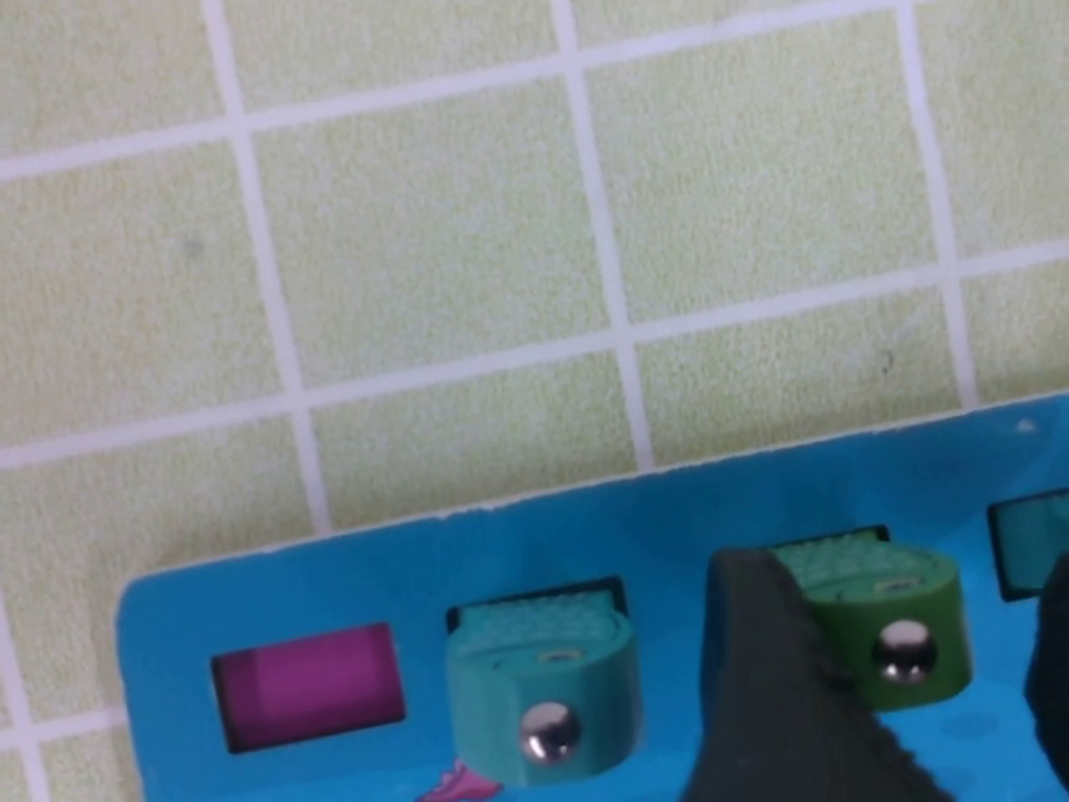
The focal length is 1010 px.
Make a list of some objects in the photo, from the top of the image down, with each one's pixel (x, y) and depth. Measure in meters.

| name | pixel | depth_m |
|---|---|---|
| blue puzzle board | [934, 485] | 0.142 |
| teal block | [545, 689] | 0.109 |

